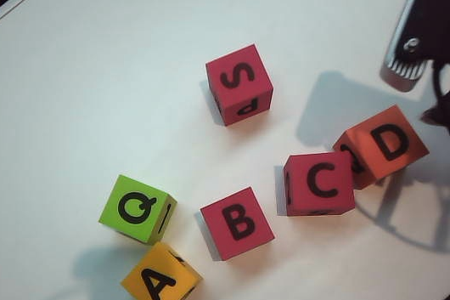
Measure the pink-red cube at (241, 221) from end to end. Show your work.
Physical size ≈ 4.9 cm
Opposite edges: (211, 235), (262, 212)
Size in the image = √((262 - 211)² + (235 - 212)²) = 56 px
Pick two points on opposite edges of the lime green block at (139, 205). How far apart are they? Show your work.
Physical size ≈ 4.8 cm
Opposite edges: (127, 234), (148, 186)
Size in the image = √((148 - 127)² + (234 - 186)²) = 52 px
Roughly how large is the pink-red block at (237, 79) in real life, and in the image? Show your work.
Physical size ≈ 6.6 cm
Opposite edges: (227, 54), (252, 114)
Size in the image = √((252 - 227)² + (114 - 54)²) = 65 px
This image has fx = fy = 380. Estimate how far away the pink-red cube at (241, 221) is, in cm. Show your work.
Distance = focal length · physical size / size in the image = 380 · 4.9 / 56 = 33.3 cm
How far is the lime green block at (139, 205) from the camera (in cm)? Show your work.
Distance = focal length · physical size / size in the image = 380 · 4.8 / 52 = 35.1 cm
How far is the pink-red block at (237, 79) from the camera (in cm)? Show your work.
Distance = focal length · physical size / size in the image = 380 · 6.6 / 65 = 38.6 cm
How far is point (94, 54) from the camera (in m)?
0.449
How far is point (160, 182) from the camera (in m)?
0.408
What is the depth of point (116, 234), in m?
0.404
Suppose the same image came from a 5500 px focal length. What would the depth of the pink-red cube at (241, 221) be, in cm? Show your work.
Distance = focal length · physical size / size in the image = 5500 · 4.9 / 56 = 481.3 cm
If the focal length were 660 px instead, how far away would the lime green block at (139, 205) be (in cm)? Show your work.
Distance = focal length · physical size / size in the image = 660 · 4.8 / 52 = 60.9 cm
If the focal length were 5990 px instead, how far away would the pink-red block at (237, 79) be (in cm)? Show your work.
Distance = focal length · physical size / size in the image = 5990 · 6.6 / 65 = 608.2 cm
